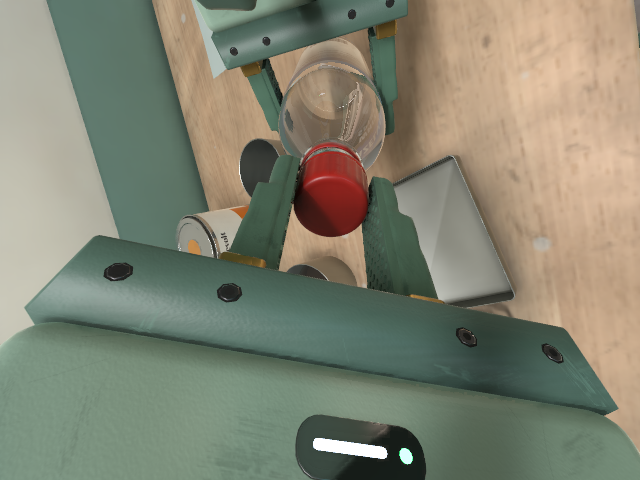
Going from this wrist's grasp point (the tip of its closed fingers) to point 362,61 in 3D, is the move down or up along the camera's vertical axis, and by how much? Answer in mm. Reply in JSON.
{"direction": "up", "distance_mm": 112}

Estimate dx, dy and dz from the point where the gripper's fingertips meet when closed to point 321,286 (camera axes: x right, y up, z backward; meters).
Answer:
(-0.006, -0.037, 0.083)

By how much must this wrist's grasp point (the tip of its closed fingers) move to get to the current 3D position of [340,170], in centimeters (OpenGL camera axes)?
(0.3, 0.2, 2.3)

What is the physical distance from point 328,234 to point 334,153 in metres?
0.04

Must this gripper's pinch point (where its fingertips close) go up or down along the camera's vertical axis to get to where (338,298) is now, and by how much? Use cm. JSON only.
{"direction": "down", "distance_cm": 4.0}

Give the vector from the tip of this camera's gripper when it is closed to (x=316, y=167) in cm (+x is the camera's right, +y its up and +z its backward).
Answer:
(-0.7, 0.4, 1.9)

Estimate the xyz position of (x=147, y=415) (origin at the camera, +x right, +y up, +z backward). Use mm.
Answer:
(-23, -23, -41)

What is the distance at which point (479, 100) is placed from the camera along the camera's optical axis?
307 millimetres

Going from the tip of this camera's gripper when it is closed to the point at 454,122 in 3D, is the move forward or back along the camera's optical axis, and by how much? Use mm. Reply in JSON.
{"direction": "forward", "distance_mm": 174}

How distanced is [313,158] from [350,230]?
3.7 centimetres

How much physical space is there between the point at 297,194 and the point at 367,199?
0.099ft

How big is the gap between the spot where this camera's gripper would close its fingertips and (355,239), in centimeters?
28.5

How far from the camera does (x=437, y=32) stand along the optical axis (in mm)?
315

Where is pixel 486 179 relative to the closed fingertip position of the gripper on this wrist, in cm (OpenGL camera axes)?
(16.7, 3.6, -16.8)

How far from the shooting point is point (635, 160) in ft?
0.83

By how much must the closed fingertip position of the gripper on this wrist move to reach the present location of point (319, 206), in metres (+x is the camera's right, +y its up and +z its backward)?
(-0.006, -0.012, 0.016)

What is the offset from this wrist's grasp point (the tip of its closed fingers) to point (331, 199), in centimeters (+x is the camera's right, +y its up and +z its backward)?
(-0.1, -1.0, 1.9)

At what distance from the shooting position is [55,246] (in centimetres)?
43.4

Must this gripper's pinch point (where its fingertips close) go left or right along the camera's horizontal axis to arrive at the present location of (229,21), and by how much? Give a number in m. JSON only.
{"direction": "left", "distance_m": 0.056}

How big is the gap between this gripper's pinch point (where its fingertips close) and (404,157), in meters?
0.24
